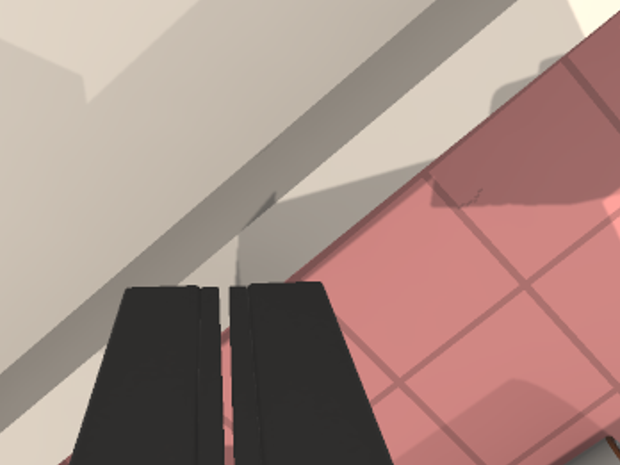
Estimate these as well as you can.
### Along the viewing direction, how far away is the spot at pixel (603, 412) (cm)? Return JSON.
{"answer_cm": 13.6}

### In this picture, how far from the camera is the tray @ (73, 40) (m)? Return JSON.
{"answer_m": 0.104}

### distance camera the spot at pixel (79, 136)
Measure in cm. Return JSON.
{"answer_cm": 10.9}

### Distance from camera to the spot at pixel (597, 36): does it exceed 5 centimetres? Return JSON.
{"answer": true}

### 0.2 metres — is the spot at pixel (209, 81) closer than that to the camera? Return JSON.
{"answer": true}

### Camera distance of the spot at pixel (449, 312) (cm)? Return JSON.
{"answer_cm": 12.7}

